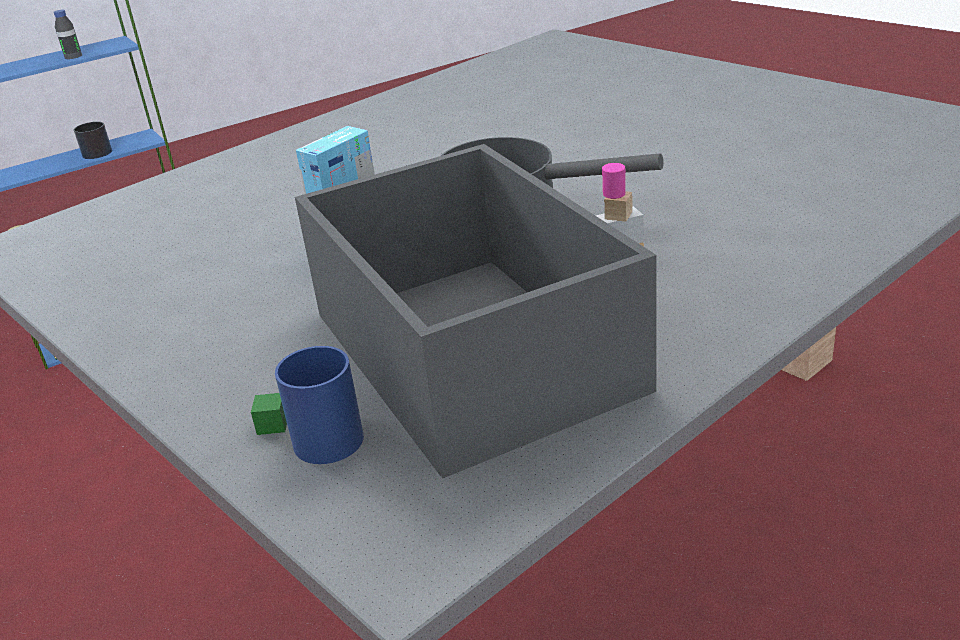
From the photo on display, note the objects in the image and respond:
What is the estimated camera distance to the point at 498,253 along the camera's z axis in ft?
4.322

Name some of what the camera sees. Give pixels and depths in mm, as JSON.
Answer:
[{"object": "cylinder", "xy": [613, 180], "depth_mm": 1254}]

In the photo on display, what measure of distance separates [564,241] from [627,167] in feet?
0.820

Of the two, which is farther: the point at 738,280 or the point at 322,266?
the point at 738,280

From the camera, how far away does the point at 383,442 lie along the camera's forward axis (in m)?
1.038

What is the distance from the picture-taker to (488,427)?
978 millimetres

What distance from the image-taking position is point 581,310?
966 millimetres

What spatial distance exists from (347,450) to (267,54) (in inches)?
158.76

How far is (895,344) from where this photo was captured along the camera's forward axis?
2686 millimetres

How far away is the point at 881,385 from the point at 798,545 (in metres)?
0.650

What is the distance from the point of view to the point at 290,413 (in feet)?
3.260

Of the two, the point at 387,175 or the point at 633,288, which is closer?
the point at 633,288

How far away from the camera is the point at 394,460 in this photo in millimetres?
1011

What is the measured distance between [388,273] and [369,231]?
2.70 inches

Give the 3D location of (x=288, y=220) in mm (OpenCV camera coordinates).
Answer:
(-301, -156, 1536)

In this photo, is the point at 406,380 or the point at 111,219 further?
the point at 111,219

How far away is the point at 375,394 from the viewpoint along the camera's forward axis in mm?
1114

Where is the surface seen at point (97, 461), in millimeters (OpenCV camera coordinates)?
(-1008, 373, 2576)
